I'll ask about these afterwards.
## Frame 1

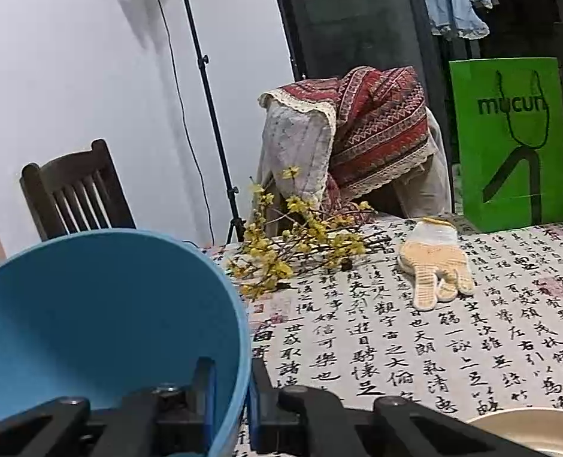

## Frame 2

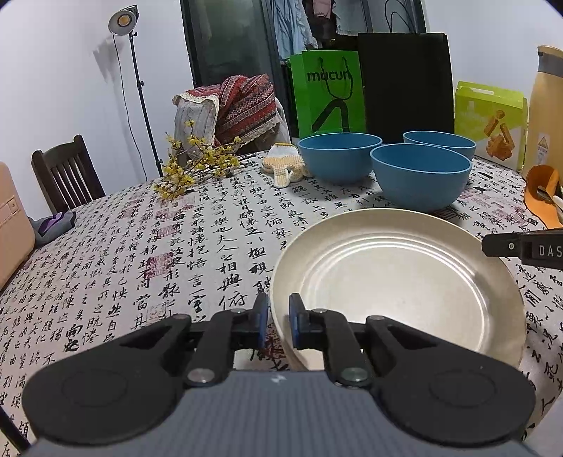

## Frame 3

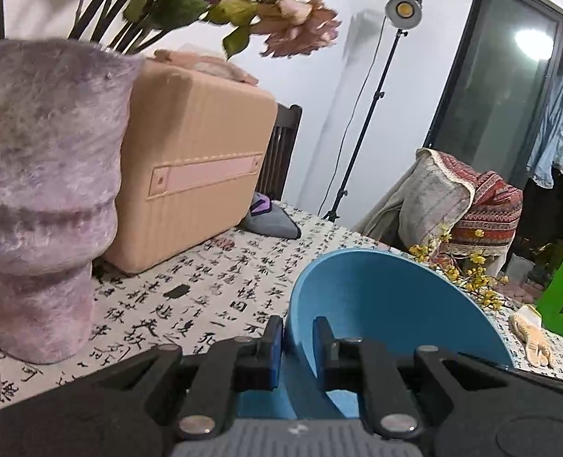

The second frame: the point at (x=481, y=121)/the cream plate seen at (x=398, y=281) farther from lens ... the point at (x=481, y=121)
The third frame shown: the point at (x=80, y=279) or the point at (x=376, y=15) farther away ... the point at (x=376, y=15)
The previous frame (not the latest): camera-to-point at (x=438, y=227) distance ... 22.1cm
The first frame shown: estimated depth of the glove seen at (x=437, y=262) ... 57.0cm
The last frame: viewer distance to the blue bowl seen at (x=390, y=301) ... 22.1cm
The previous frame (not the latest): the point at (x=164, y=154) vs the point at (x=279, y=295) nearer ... the point at (x=279, y=295)
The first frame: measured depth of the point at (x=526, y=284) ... 50.3cm
